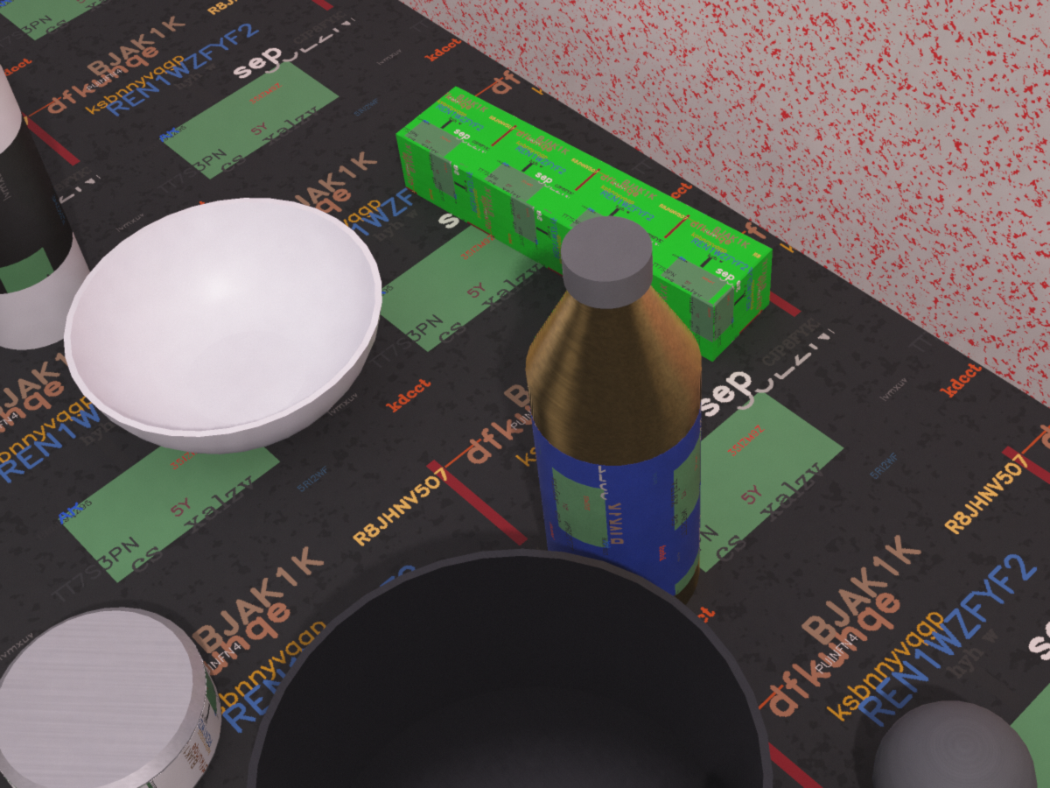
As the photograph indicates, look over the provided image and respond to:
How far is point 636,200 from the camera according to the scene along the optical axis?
741 mm

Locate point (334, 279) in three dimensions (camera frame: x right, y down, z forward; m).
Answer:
(-0.091, -0.055, 0.744)

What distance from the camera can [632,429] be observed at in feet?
1.754

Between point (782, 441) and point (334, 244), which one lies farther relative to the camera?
point (334, 244)

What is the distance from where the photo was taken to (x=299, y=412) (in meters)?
0.665

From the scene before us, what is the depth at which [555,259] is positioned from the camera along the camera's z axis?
761 mm

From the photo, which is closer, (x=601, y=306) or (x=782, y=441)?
(x=601, y=306)

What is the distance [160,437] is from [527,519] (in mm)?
161

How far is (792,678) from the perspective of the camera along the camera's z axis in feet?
2.031

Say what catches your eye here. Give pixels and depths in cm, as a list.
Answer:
- bowl (225, 325): 75.9 cm

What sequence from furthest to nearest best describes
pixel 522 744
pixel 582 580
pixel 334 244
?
pixel 334 244, pixel 522 744, pixel 582 580

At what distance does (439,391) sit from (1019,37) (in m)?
0.322

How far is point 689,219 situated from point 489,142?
11.4 centimetres

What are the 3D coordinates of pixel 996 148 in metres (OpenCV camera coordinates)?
(0.240, -0.125, 0.792)

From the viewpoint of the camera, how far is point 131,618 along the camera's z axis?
62.1 centimetres

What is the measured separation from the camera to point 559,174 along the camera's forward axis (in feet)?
2.484

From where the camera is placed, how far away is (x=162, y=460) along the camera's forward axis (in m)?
0.715

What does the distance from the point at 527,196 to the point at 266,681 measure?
26.3 centimetres
